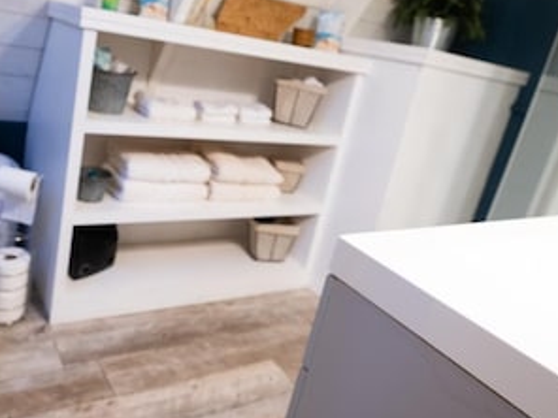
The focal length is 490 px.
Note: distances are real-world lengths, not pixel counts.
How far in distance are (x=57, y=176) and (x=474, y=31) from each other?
1730 mm

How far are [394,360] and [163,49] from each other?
1.47 metres

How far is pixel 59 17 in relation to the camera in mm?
1391

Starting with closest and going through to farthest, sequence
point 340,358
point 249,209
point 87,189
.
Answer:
point 340,358
point 87,189
point 249,209

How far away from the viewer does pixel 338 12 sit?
6.47 feet

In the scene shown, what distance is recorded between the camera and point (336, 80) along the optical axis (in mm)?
2070

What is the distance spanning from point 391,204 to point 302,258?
18.5 inches

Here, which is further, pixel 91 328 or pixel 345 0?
pixel 345 0

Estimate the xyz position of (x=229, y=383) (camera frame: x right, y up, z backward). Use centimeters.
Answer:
(-17, -54, -159)

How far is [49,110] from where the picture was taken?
1.51 meters

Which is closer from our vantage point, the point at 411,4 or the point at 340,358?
the point at 340,358

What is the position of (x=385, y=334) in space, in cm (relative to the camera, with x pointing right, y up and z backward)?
(12, -15, -64)

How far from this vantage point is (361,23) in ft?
7.25

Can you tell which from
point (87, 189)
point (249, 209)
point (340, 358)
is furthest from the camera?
point (249, 209)

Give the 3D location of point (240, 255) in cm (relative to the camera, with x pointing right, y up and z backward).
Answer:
(-19, -20, -225)

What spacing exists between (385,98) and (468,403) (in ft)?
5.09

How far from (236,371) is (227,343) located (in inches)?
5.6

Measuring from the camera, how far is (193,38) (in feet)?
4.87

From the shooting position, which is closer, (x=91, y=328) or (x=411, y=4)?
(x=91, y=328)

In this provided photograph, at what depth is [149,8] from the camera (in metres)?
1.49

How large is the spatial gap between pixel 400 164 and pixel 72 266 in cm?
130

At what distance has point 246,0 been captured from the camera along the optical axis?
5.66 ft

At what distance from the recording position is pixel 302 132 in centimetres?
199
